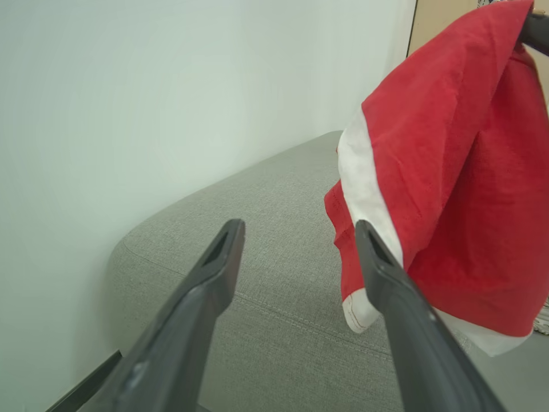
What depth would a depth sensor at the camera report for the hanging jersey near (467, 188) (cm)? Roughly is fine.
Approx. 15 cm
How far into the scene is the seat near (273, 183), counting from the camera (cm)? Roughly is fine.
Approx. 57 cm
The spot at (66, 71) or the spot at (100, 218): which one is nearer the camera?
The spot at (66, 71)
Please determine how far apart the seat near (273, 183) and the hanging jersey near (467, 188) are. Use cm. Roughly is fine.
Approx. 43 cm
